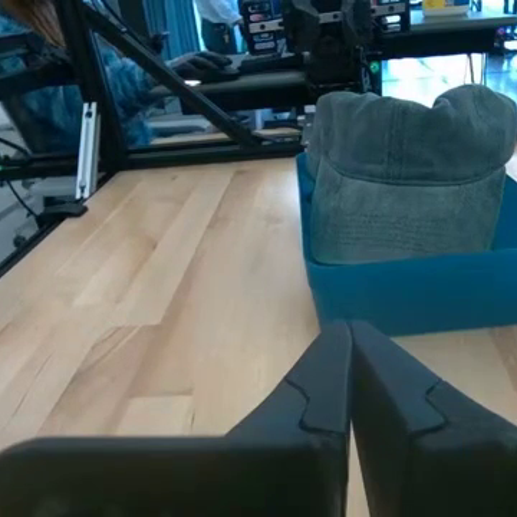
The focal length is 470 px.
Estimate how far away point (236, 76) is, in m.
1.039
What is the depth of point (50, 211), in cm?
58.4
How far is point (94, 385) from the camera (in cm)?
31.5
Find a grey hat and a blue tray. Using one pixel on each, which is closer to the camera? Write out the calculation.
Grey hat: pixel (407, 160), depth ≈ 34.9 cm
Blue tray: pixel (440, 293), depth ≈ 30.9 cm
Compare the depths: 30.9 < 34.9
Answer: blue tray
